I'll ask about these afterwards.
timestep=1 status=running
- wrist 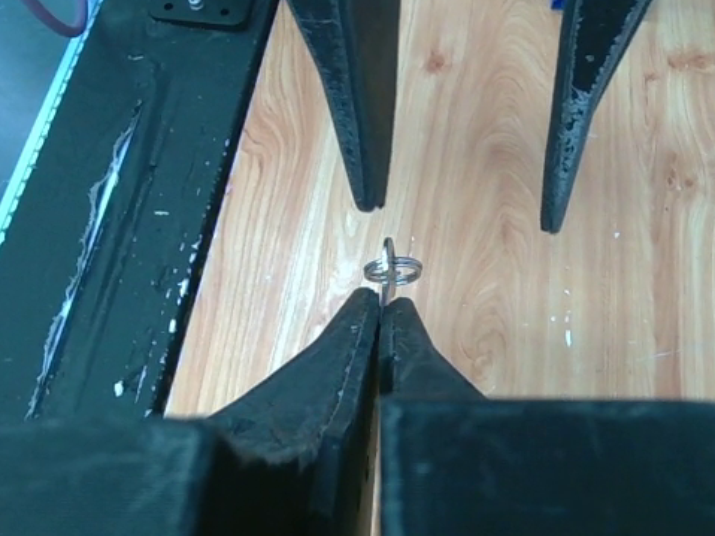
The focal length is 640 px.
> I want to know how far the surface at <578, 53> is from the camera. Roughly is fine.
11 centimeters
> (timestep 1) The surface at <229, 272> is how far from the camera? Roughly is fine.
38 centimeters
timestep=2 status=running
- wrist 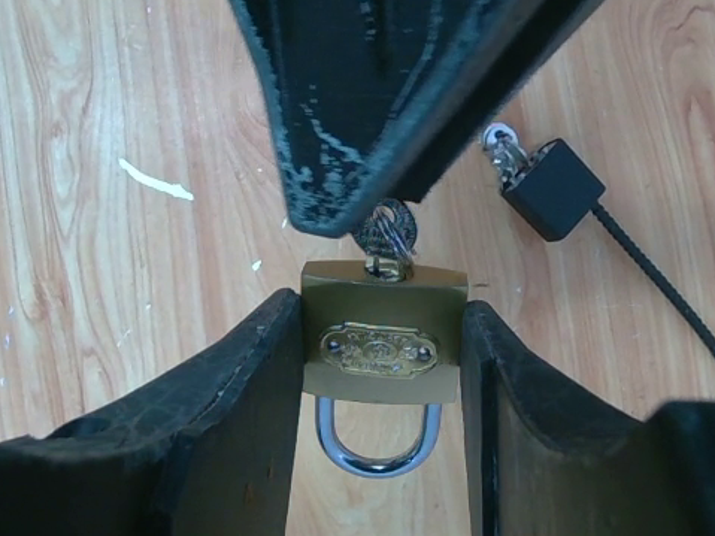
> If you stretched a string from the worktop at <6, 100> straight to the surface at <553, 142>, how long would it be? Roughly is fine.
23 centimeters
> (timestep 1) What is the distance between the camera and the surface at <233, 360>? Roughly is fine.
36 centimeters
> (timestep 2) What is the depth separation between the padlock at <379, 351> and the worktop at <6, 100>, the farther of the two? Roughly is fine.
13 centimeters
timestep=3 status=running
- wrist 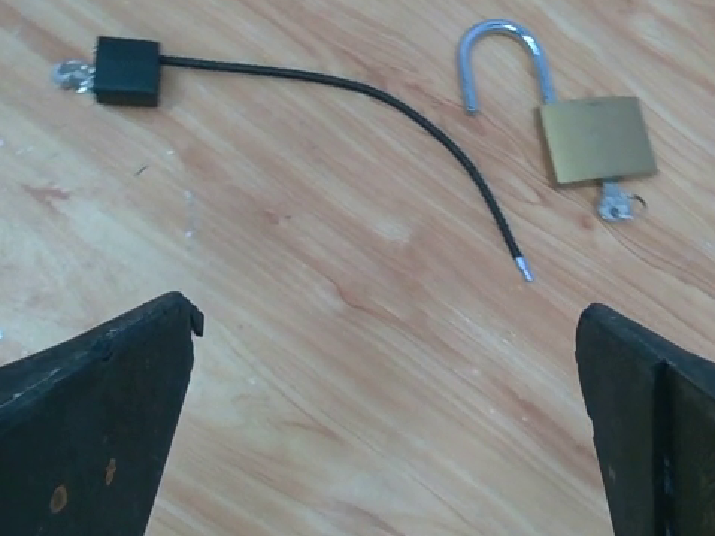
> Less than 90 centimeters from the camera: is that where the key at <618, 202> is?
Yes
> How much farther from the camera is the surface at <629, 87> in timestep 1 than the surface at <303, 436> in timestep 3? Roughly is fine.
7 centimeters
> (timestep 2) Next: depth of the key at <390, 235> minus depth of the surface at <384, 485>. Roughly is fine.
-14 centimeters
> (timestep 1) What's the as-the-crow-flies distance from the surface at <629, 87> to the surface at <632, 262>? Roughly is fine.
12 centimeters
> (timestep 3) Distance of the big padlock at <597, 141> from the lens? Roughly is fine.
37 centimeters
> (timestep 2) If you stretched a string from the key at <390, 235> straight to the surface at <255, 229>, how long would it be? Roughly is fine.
15 centimeters
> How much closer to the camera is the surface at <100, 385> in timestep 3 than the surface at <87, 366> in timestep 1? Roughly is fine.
26 centimeters
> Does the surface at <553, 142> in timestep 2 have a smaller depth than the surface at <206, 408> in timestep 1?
Yes
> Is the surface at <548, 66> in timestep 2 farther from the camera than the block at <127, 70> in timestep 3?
No
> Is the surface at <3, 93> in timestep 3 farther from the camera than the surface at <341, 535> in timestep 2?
Yes
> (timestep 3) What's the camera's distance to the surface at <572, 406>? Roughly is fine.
35 centimeters
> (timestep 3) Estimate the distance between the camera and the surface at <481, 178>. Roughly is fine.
36 centimeters
